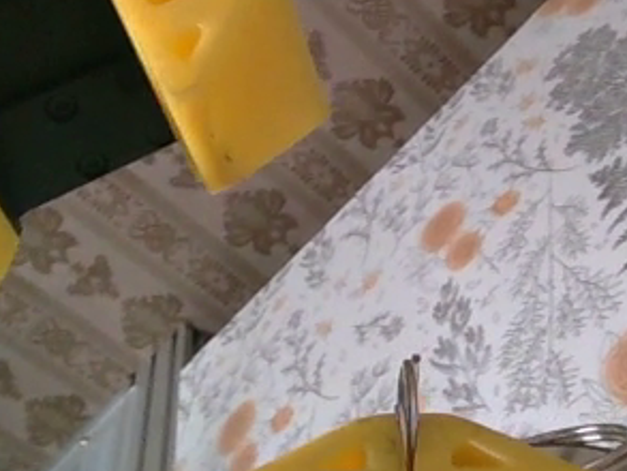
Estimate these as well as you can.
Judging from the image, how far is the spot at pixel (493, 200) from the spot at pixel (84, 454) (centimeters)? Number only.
47.8

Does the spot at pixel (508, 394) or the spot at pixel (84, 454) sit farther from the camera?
spot at pixel (84, 454)

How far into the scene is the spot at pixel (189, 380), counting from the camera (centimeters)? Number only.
72.9

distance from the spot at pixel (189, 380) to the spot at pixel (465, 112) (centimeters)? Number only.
32.0

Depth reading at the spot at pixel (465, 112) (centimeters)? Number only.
63.3

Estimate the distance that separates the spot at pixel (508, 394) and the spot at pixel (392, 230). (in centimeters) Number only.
21.8

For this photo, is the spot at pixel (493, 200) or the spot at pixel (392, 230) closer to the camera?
spot at pixel (493, 200)

